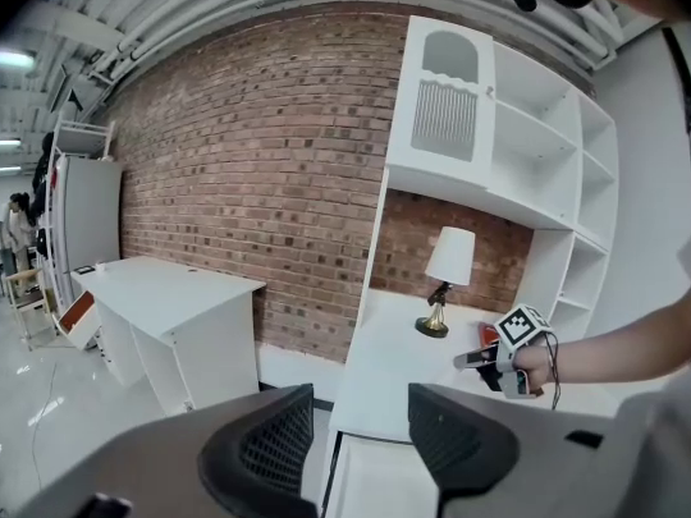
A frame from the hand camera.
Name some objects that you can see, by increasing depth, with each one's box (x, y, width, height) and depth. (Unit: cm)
1. white table lamp: [415, 226, 60, 112]; 57.8 cm
2. red object: [479, 322, 20, 26]; 67.9 cm

